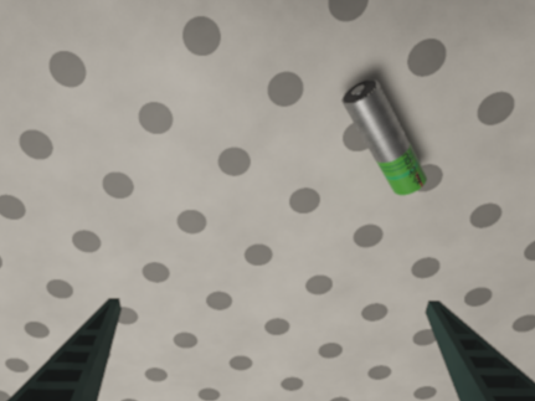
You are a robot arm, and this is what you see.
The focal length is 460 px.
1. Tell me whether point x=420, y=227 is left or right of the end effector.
Right
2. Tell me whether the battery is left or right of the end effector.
Right
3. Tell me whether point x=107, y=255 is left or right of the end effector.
Left
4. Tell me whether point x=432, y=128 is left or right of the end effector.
Right
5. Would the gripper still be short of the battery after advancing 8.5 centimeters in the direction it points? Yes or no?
Yes
